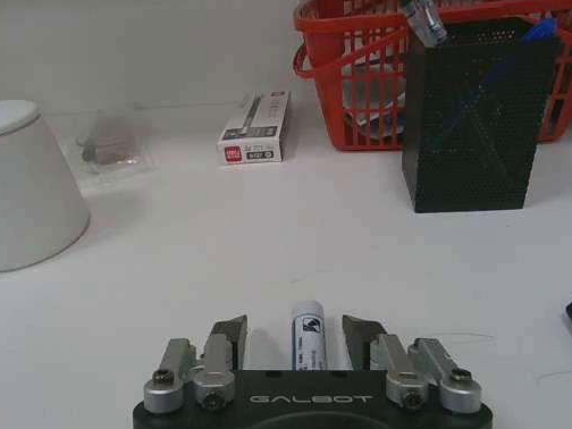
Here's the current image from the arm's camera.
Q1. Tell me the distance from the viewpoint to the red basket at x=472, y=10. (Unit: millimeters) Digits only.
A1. 303

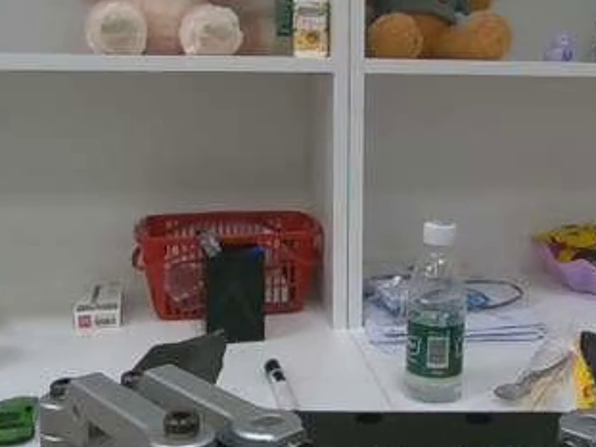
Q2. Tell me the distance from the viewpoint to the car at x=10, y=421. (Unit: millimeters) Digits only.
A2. 716

